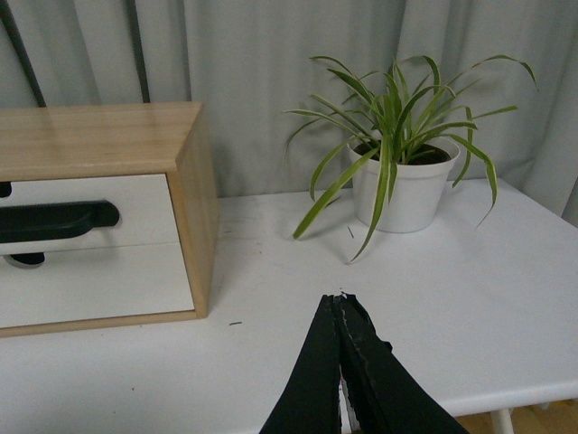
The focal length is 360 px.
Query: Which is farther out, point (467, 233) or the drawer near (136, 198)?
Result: point (467, 233)
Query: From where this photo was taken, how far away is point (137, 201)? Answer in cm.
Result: ~35.3 cm
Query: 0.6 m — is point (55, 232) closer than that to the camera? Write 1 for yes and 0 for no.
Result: 1
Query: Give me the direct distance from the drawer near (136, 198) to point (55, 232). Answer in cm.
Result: ~7.7 cm
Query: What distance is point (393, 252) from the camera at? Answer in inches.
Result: ~22.4 in
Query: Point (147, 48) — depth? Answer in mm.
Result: ~537 mm
